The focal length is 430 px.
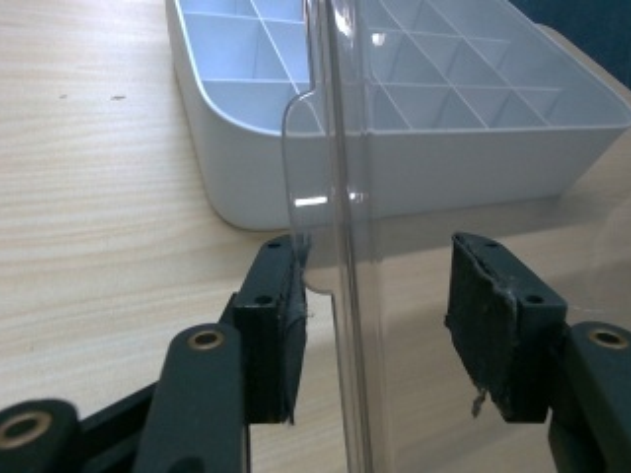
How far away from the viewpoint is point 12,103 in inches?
11.14

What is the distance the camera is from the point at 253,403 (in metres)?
0.076

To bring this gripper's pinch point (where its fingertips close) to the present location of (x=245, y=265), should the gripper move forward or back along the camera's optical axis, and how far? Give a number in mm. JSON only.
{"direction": "forward", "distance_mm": 130}

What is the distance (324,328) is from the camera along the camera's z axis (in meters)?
0.228

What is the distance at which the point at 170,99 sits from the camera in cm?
32.2

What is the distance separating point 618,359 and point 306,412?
0.523ft

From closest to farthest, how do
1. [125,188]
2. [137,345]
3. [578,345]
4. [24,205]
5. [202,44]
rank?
[578,345]
[137,345]
[24,205]
[125,188]
[202,44]

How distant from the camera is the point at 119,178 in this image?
0.861ft

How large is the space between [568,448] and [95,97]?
0.333 m

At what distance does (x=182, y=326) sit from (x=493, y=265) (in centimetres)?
16.5

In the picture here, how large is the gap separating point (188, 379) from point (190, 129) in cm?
26.0

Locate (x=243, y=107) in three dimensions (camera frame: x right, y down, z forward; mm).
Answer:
(-43, -77, 260)

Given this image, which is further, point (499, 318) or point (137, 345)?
point (137, 345)

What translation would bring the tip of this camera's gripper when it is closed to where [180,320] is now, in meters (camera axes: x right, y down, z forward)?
(-0.083, 0.033, 0.101)

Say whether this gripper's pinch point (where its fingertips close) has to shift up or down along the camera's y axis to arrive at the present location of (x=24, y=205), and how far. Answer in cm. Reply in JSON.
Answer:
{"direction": "up", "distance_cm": 2.4}

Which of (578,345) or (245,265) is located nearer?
(578,345)

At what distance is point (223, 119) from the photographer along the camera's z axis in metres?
0.195

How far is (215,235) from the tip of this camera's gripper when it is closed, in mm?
157

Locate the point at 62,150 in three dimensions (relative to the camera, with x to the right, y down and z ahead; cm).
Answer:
(-15.1, -5.1, 26.6)

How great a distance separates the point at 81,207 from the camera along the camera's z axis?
0.243 meters

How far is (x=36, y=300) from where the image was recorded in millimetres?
205

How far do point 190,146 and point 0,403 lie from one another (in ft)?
0.581

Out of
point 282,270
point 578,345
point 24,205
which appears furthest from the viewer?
point 24,205

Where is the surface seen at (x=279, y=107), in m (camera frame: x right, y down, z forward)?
(-0.023, -0.081, 0.271)

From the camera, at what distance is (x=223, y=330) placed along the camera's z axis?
0.237ft

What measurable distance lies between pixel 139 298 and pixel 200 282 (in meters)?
0.030

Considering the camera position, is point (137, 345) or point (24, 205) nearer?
point (137, 345)
